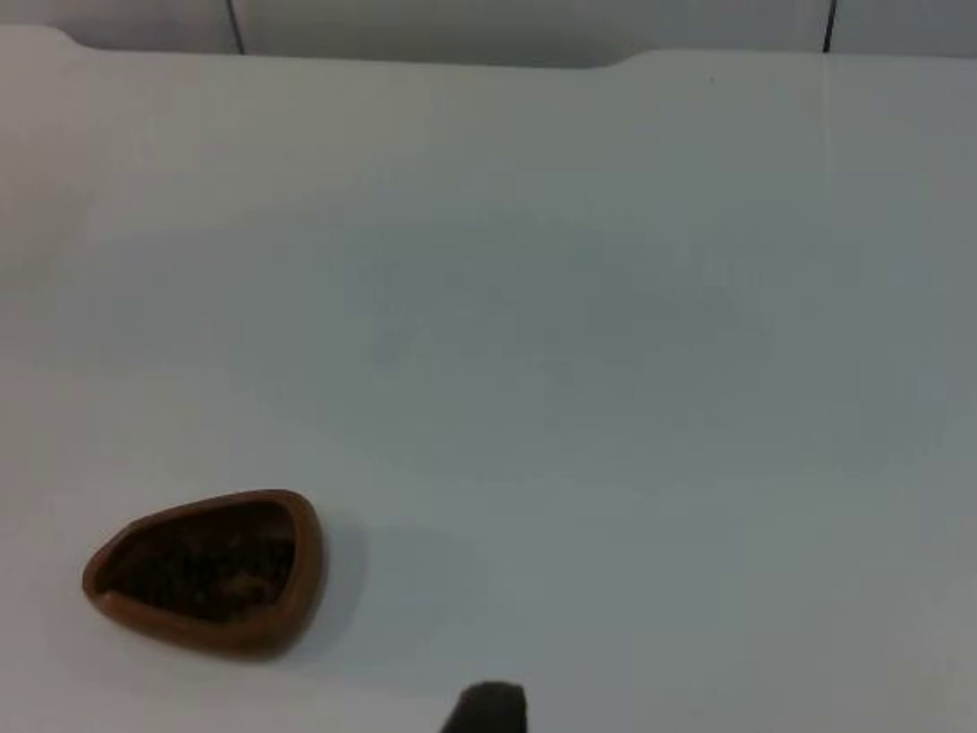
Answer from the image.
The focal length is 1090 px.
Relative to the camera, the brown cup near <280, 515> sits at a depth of 46.1 cm.
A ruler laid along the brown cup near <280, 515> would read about 9.7 cm.
